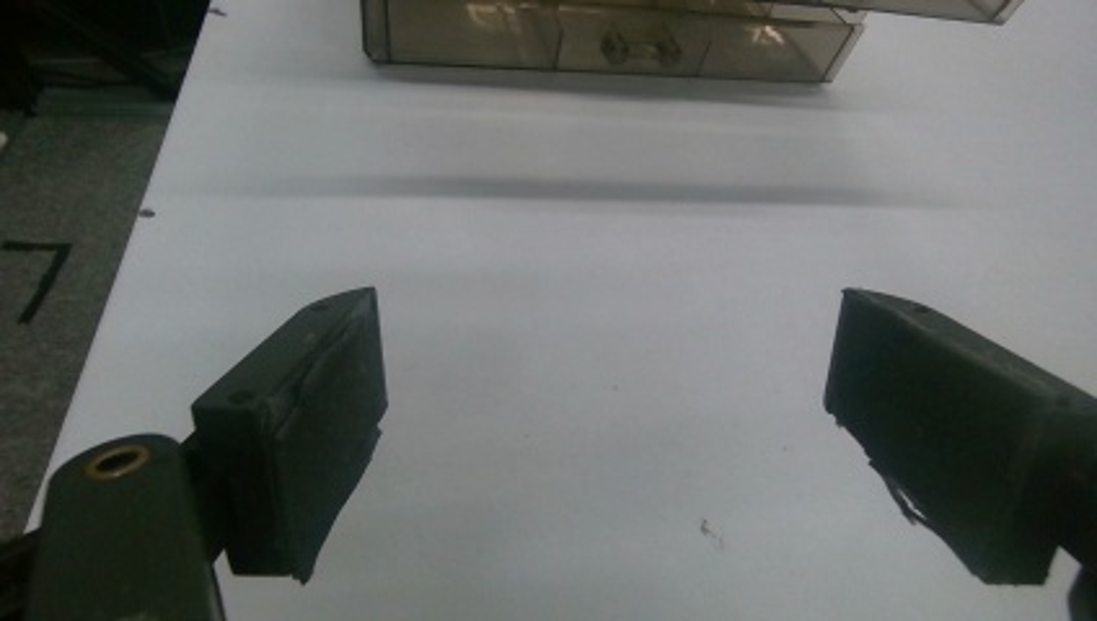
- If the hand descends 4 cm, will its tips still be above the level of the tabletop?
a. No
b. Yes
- b
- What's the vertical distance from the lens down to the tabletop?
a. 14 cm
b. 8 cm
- a
